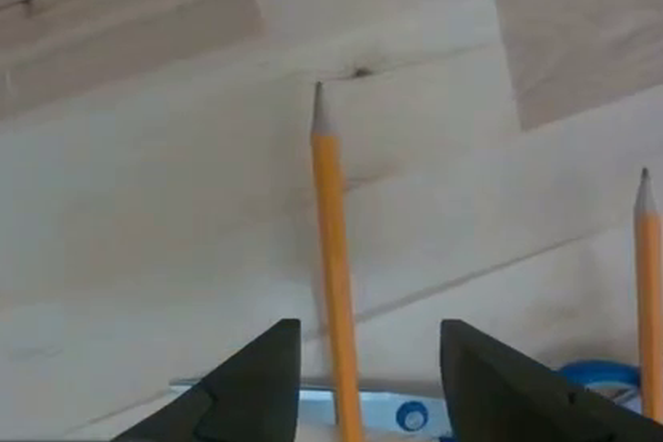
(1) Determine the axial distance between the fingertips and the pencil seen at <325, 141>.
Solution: 68 millimeters
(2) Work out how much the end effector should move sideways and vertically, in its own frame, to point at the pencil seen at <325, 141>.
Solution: left by 10 millimeters, then up by 29 millimeters
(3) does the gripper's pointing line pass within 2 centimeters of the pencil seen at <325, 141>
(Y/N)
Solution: N
